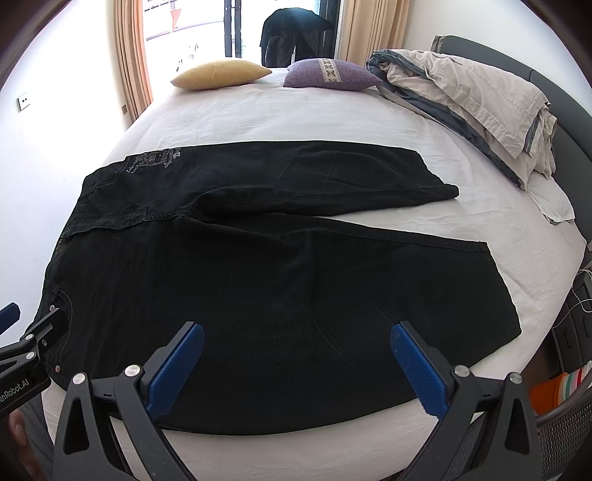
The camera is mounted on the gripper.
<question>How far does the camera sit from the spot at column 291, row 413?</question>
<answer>About 160 mm.</answer>
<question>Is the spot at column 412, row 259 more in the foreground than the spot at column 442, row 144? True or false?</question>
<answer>True.</answer>
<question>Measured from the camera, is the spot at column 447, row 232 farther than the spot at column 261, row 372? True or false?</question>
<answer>True.</answer>
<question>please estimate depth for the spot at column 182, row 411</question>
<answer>About 147 mm.</answer>
